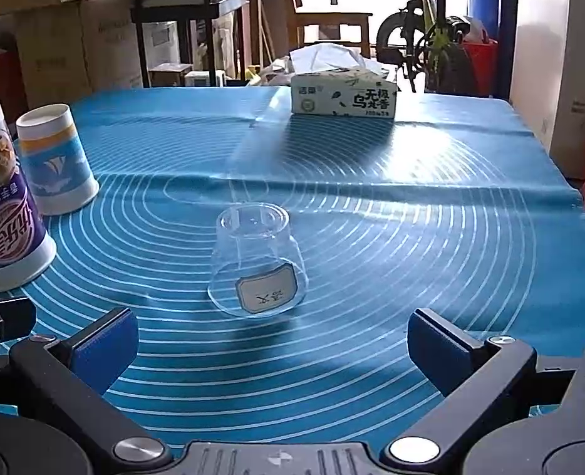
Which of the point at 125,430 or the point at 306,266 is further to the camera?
the point at 306,266

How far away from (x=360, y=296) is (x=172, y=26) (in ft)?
3.66

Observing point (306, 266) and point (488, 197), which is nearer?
point (306, 266)

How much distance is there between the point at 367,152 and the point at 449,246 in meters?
0.17

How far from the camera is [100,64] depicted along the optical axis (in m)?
0.91

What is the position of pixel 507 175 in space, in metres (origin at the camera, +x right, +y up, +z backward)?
(0.208, 0.058, -0.418)

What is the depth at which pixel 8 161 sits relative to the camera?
0.27m

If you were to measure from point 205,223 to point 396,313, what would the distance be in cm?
17.0

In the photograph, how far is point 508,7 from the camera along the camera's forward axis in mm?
1676

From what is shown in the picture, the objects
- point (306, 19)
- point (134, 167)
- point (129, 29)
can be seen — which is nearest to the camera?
point (134, 167)

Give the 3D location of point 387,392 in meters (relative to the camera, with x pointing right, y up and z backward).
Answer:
(0.047, -0.077, -0.221)

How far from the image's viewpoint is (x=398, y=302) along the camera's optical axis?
277 mm

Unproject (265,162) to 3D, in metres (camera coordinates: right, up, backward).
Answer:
(-0.026, 0.073, -0.455)

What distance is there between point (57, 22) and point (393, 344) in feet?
3.17

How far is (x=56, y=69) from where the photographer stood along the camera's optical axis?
0.91 meters

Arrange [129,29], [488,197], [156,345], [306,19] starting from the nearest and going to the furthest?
[156,345], [488,197], [129,29], [306,19]

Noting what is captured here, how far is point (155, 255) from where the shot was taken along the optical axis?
0.33 m

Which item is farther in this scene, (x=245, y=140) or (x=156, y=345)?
(x=245, y=140)

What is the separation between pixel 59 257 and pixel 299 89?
1.169ft

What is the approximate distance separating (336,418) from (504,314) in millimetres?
126

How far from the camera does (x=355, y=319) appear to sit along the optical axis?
0.27 m

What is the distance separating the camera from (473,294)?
0.916 feet

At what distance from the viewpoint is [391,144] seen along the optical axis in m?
0.49
